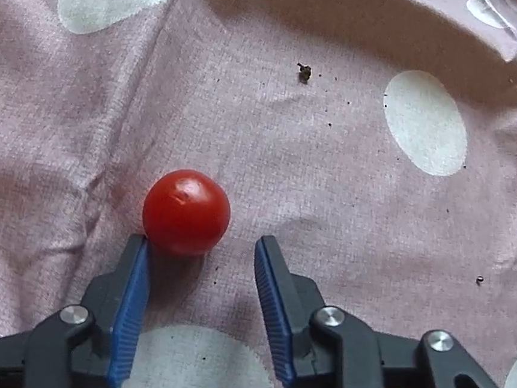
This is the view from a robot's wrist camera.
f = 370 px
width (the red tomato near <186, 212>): 2.7 cm
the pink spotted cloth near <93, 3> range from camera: 14.8 cm
